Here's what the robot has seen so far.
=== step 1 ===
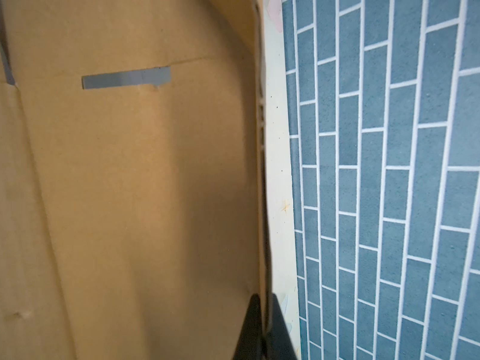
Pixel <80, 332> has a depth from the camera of 17.3 centimetres.
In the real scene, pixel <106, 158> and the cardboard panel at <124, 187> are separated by 2.1 centimetres, point to point.
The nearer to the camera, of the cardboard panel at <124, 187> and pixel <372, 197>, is the cardboard panel at <124, 187>.
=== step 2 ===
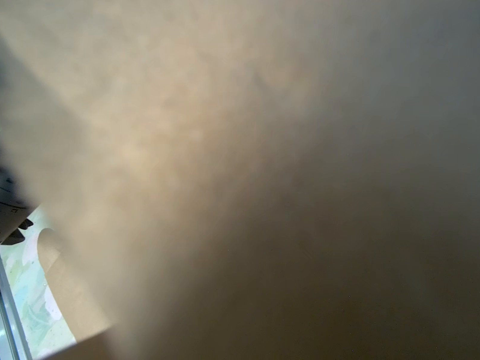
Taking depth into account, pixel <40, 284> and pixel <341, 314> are 37.0 centimetres apart.
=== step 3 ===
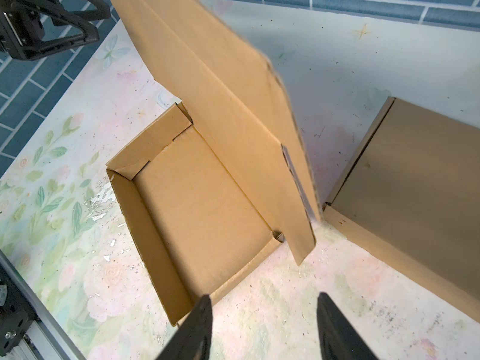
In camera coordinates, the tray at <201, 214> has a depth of 34.6 centimetres.
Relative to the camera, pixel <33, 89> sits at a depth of 60.4 centimetres.
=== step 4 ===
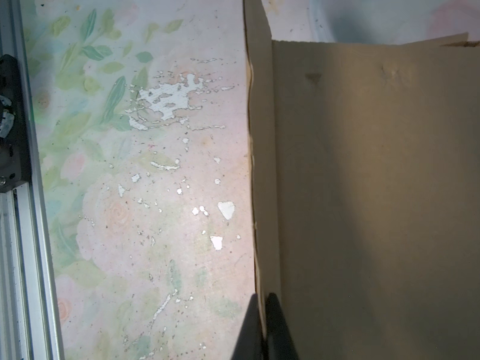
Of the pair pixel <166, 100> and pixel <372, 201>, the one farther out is pixel <166, 100>.
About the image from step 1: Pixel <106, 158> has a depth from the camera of 14.1 centimetres.
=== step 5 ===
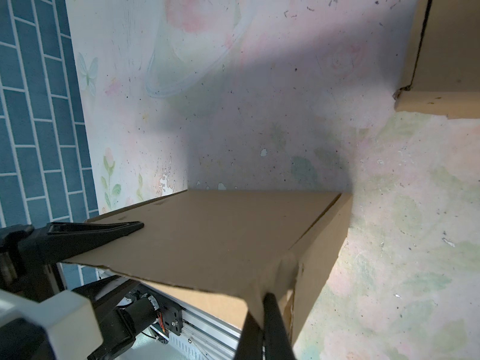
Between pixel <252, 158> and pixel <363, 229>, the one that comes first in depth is pixel <363, 229>.
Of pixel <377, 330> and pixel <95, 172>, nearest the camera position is pixel <377, 330>.
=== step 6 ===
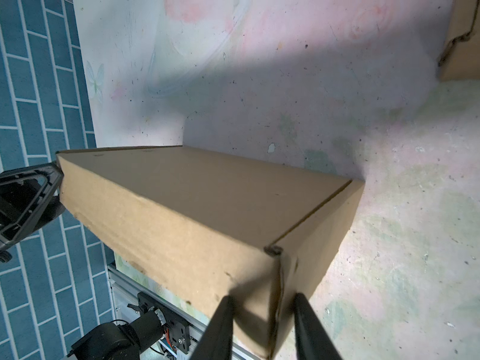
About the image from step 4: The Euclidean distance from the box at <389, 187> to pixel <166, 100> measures 26.2 centimetres.
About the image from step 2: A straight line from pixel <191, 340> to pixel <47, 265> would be 32.7 centimetres long.
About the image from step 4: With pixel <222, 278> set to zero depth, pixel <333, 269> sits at -10.1 centimetres.
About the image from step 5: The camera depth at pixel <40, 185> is 60.3 centimetres.
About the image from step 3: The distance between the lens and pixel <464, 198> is 19.0 centimetres.
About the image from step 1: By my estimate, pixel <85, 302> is 17.0 centimetres from the camera.
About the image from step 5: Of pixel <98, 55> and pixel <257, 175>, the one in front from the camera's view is pixel <257, 175>.
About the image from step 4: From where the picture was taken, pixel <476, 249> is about 11.7 centimetres away.
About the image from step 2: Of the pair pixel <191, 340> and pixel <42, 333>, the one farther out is pixel <42, 333>.
